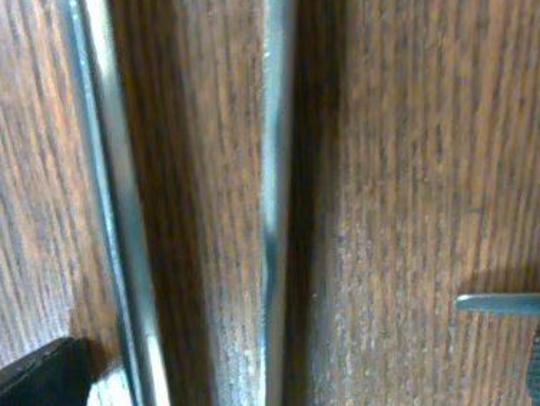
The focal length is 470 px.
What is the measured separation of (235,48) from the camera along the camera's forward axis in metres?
0.08

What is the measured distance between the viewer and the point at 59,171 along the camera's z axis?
0.09m

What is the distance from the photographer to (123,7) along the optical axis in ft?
0.26

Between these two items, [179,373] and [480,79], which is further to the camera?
[179,373]

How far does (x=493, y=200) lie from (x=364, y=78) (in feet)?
0.11

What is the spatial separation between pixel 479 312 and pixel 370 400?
3.0 centimetres

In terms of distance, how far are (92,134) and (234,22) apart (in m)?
0.03

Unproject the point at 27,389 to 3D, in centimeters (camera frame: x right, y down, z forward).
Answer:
(-4.0, 3.1, 8.1)

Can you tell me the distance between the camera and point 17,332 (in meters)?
0.10

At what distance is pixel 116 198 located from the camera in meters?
0.09

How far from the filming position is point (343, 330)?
0.09 metres

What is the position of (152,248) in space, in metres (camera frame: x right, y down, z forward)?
(-0.022, 0.009, 0.091)

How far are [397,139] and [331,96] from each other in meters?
0.01

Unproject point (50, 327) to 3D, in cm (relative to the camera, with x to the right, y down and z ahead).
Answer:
(-4.4, 2.5, 9.8)

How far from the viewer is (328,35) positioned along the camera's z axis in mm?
77

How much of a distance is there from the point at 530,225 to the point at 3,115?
3.86 inches

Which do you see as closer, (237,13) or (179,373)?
(237,13)

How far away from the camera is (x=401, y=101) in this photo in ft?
0.26

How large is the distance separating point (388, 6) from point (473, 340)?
6.6 centimetres

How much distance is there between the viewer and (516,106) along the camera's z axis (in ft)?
0.26
